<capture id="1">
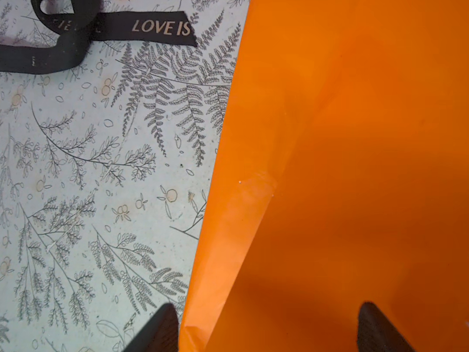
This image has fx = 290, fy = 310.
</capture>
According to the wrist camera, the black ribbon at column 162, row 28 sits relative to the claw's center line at 6.8 centimetres up.
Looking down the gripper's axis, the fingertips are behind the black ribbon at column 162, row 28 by 17.7 centimetres.
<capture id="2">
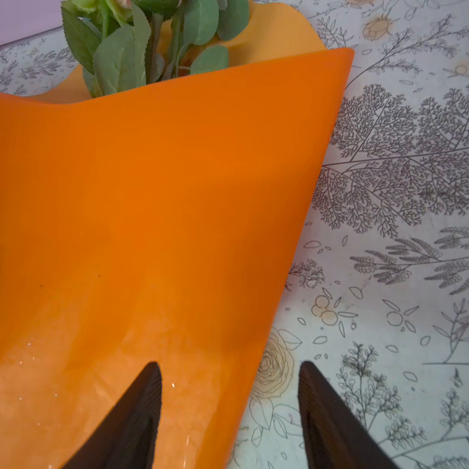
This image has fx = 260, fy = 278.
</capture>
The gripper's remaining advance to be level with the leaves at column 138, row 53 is 16.9 centimetres.
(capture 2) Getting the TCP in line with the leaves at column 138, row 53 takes 6.5 centimetres left and 10.8 centimetres up.
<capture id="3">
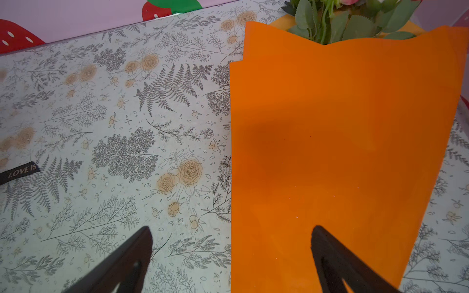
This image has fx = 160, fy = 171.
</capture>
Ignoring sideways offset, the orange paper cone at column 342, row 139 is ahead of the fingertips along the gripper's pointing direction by 12.4 centimetres.
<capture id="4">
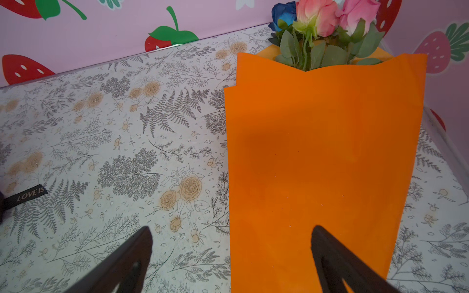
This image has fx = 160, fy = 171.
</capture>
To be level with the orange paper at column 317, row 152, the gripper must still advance 14.3 centimetres.
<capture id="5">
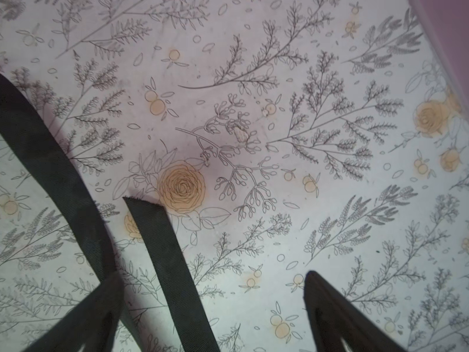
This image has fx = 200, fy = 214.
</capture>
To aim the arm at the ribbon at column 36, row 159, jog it 13.8 centimetres left and 2.5 centimetres up.
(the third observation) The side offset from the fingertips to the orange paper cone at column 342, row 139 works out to 14.3 centimetres right.
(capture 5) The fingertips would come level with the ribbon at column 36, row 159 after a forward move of 8.3 centimetres.
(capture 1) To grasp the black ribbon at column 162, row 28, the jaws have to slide left.
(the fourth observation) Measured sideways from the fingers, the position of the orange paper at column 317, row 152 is 12.6 centimetres right.
